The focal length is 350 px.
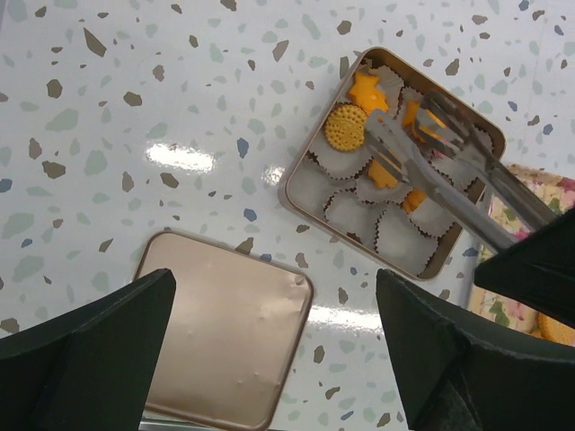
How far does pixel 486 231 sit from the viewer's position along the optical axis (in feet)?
0.687

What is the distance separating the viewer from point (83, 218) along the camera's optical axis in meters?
0.355

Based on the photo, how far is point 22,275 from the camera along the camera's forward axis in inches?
13.66

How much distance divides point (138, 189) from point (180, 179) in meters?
0.043

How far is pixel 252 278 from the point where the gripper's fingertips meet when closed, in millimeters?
238

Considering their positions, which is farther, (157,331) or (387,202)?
(387,202)

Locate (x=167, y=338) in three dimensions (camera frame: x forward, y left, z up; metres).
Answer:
(0.368, 0.133, -0.127)

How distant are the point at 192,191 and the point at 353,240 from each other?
17.9 centimetres

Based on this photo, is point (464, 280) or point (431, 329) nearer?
point (431, 329)

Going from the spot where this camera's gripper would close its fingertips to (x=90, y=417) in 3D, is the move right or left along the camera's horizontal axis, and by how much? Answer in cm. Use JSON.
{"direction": "left", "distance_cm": 4.2}

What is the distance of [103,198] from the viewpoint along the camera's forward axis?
0.358 metres

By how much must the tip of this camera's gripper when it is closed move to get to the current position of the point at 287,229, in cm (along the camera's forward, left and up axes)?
(24.0, -0.1, 1.2)

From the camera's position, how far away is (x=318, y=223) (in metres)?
0.380

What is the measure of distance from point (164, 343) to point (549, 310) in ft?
1.109

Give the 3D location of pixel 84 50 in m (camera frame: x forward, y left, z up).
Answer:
(0.354, 0.213, 0.171)

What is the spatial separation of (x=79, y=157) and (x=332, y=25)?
0.309 metres

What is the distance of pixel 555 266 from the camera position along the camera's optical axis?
0.179 meters

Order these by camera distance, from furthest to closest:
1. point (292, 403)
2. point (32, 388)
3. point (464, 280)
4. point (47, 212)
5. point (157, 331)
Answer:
point (464, 280) > point (292, 403) > point (47, 212) > point (157, 331) > point (32, 388)

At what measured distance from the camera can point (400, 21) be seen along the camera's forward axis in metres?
0.407

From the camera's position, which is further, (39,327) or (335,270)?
(335,270)

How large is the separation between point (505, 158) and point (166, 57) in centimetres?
41.2

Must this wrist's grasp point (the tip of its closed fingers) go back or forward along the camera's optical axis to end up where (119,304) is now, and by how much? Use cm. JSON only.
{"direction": "back", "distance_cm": 4.6}

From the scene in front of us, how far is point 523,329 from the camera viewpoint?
0.429m

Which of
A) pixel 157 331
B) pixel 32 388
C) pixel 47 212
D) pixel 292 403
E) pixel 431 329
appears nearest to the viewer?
pixel 32 388

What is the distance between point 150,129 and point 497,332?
0.366 meters

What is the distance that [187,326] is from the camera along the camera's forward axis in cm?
37.1

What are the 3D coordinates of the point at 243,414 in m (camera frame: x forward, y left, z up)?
(0.381, 0.055, -0.215)
